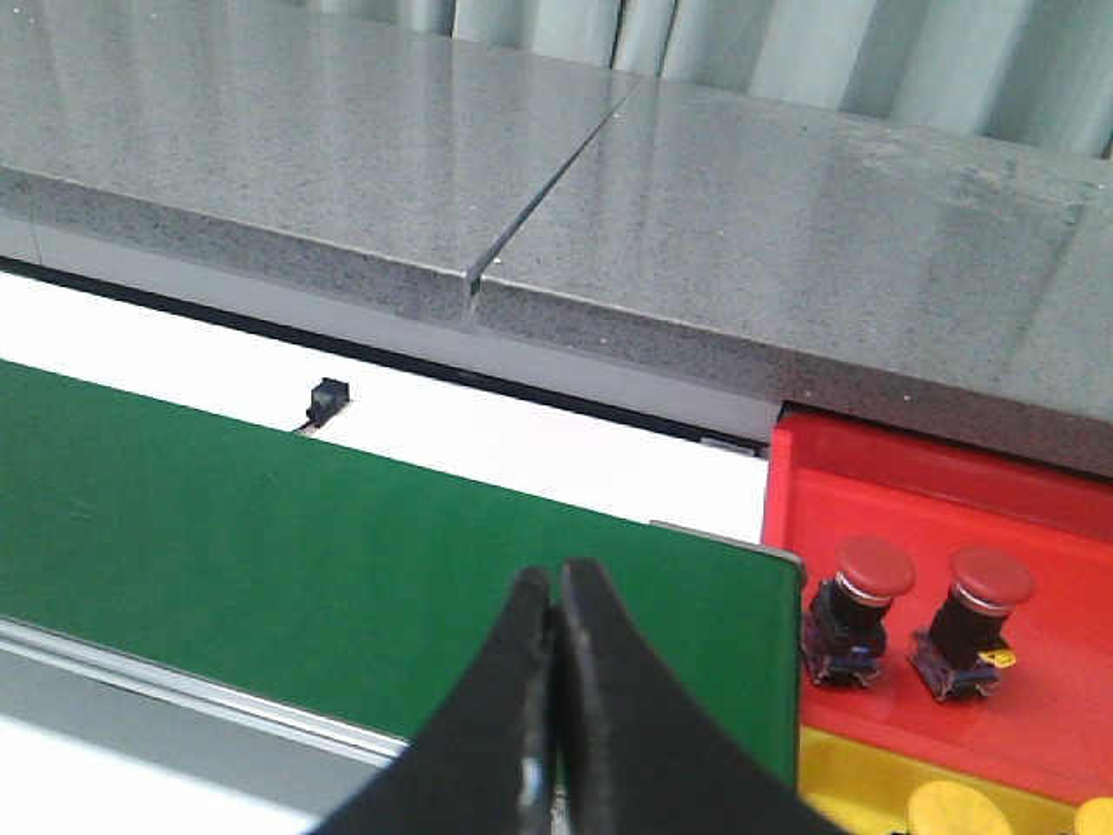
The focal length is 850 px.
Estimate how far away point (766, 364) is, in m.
0.56
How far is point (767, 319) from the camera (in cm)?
57.4
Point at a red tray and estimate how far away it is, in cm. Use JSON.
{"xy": [844, 479], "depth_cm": 58.9}
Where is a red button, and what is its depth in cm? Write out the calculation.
Location: (875, 566)
Opposite edges: (839, 567), (913, 567)
Size in pixels = 913 - 839 = 74 px
True size: about 3.6 cm
Depth = focal length * true size / size in pixels = 850 * 3.6 / 74 = 41.4 cm
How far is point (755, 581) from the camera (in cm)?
40.4
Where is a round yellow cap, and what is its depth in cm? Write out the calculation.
Location: (945, 808)
Opposite edges: (908, 808), (997, 808)
Size in pixels = 997 - 908 = 89 px
True size: about 3.3 cm
Depth = focal length * true size / size in pixels = 850 * 3.3 / 89 = 31.5 cm
